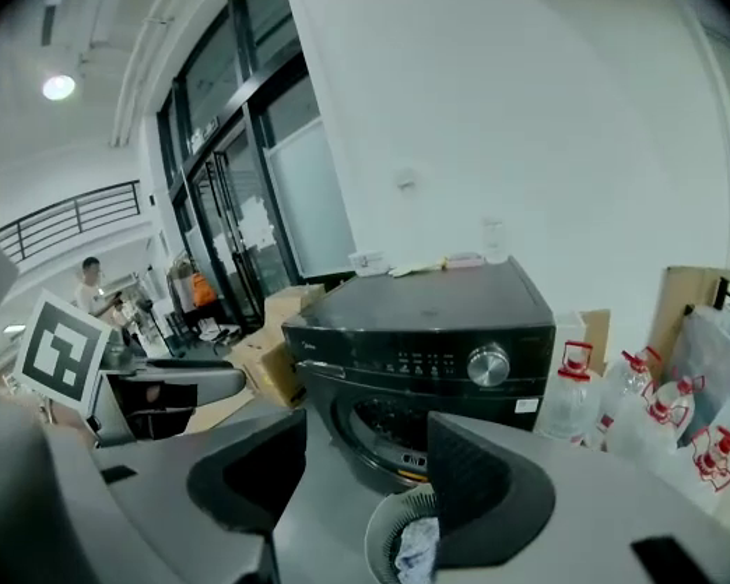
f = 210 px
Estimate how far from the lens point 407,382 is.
36.9 cm
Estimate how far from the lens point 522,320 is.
26.6 cm
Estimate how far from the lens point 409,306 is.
42.9 cm
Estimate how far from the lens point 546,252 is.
80.5 cm
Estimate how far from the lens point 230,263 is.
253.1 cm
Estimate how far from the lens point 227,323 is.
310.2 cm
